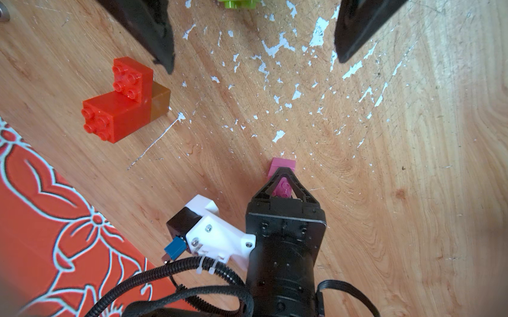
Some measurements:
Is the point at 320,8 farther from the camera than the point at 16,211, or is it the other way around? The point at 16,211.
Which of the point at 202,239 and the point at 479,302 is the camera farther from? The point at 479,302.
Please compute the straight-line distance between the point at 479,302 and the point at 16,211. About 854mm.
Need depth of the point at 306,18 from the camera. About 200mm.
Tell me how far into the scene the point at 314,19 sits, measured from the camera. About 199mm.
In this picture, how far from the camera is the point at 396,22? About 185mm.
